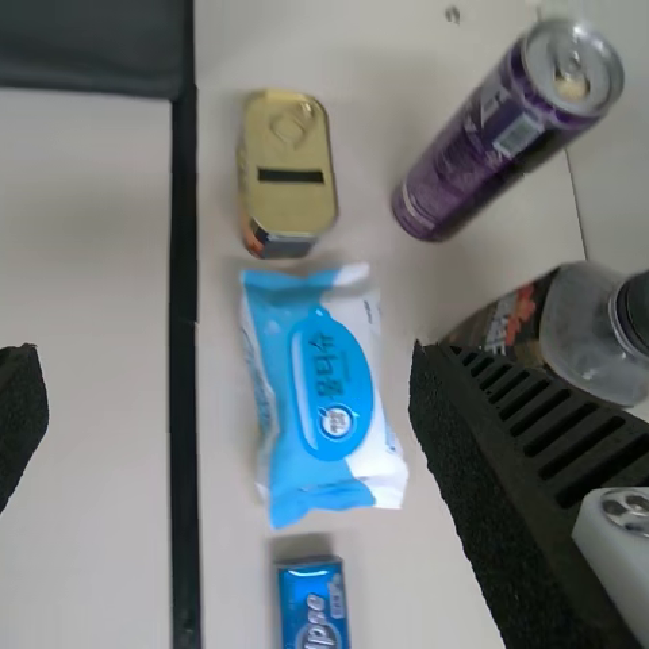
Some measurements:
I'd like to know the width of the purple can at 555,84.
Answer: 2.0 inches
How much distance separates the camera from the purple can at 555,84?
Answer: 10.0 inches
Whats the length of the purple can at 555,84
Answer: 6.1 inches
